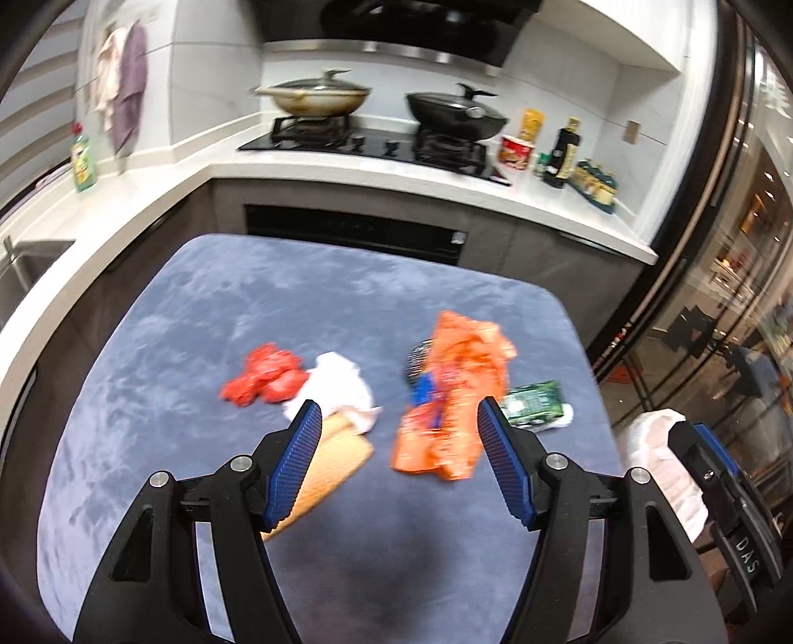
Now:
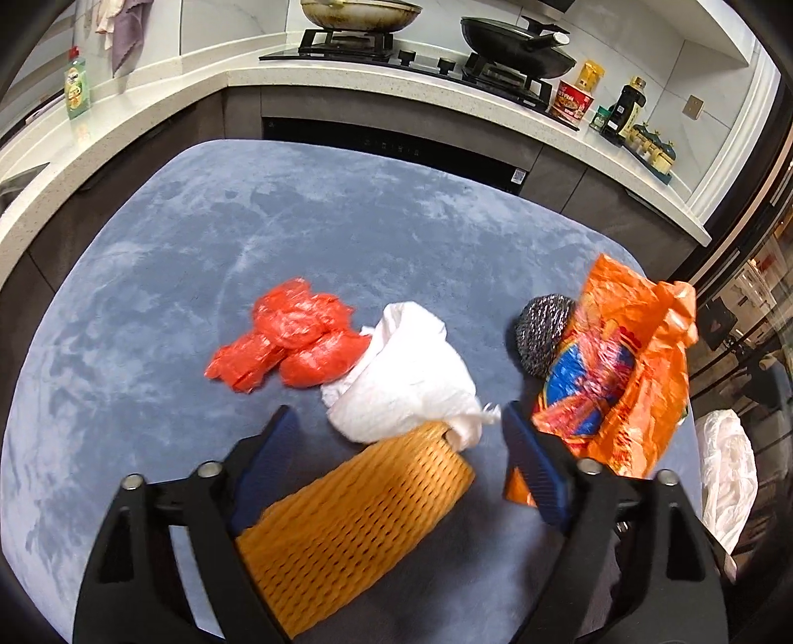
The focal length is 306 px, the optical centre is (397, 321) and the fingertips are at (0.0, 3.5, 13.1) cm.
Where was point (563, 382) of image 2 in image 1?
[420, 395]
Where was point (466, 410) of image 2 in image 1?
[356, 409]
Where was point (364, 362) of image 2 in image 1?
[308, 387]
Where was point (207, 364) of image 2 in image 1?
[220, 391]
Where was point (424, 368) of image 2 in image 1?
[332, 387]
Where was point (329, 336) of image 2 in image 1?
[287, 372]
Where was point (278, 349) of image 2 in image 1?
[259, 380]
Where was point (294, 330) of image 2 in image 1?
[267, 369]
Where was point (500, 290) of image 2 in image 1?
[405, 340]
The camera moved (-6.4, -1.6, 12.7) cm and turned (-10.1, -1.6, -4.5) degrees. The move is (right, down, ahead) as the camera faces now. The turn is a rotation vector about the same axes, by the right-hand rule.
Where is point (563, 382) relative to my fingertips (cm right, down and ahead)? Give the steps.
Same point in image 1: (420, 395)
Lens distortion: too large to triangulate
Estimated depth: about 15.1 cm
Right of the camera: about 9.3 cm
Down from the camera: about 3.4 cm
From the fingertips = (right, down, depth) - fingertips = (9.3, 3.4, 15.1) - (0.0, 3.5, 13.1) = (9.3, -0.1, 2.0) cm
Would the fingertips close on that exact spot? no
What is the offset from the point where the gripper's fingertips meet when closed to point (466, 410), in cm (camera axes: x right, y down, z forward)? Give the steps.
Same point in image 1: (356, 409)
Lens distortion: small
Without the rotation = (356, 409) rotated by (10.1, 1.6, 4.5) degrees = (361, 350)
Shift in x = 361 - 466 = -105 px
Pixels from centre = 361 - 397 = -36 px
Depth = (focal length * move right - pixels from centre * move ahead) / shift = (306 * (-6.4) - (-36) * 12.7) / (-105) = (-1958.4 - (-457.2)) / (-105) = -1501.2 / (-105) = 14.3 cm
Right of the camera: about 3.4 cm
Down from the camera: about 4.4 cm
From the fingertips = (right, down, depth) - fingertips = (3.4, 4.4, 14.3) - (0.0, 3.5, 13.1) = (3.4, 0.9, 1.2) cm
Would the fingertips close on that exact spot? maybe
